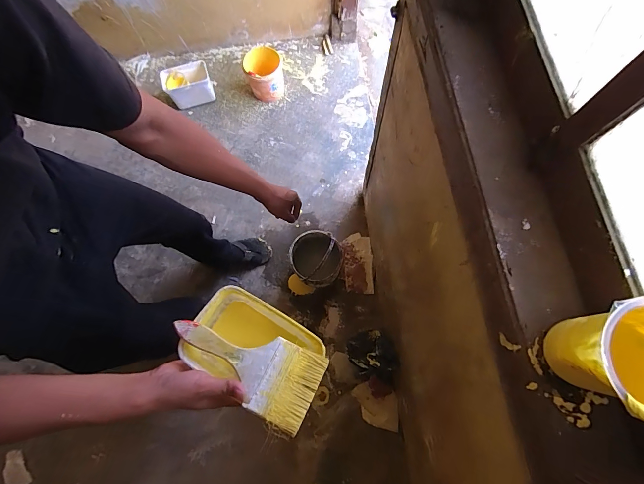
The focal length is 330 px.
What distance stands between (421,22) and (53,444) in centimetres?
169.3

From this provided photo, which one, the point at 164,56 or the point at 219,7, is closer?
the point at 219,7

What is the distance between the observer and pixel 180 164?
1.692ft

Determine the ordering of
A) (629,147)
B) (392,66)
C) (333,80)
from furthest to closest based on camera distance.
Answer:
(333,80)
(392,66)
(629,147)

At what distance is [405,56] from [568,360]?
1.738ft

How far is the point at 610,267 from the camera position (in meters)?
0.375

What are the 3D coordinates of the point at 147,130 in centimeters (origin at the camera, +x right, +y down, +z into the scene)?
(-22.7, -14.5, 43.0)

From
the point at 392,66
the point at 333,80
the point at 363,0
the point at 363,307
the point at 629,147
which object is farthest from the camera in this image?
the point at 363,0

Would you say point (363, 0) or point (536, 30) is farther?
point (363, 0)

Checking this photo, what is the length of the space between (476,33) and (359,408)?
1138 mm

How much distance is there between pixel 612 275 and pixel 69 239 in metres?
0.800

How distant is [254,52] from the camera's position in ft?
4.667

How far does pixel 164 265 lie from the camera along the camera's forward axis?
134.3cm

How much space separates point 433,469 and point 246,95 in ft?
5.360

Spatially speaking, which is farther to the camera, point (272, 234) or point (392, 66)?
point (272, 234)

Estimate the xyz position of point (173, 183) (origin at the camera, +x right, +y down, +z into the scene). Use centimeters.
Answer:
(-64.9, -25.7, 144.5)

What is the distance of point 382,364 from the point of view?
3.511 feet

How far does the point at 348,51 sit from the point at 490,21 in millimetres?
1355

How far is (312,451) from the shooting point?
3.707ft

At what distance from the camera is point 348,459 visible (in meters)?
1.108

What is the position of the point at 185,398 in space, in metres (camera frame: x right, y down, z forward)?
(-0.167, 0.192, 0.405)

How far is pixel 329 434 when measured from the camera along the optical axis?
1145mm

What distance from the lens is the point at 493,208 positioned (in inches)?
16.12
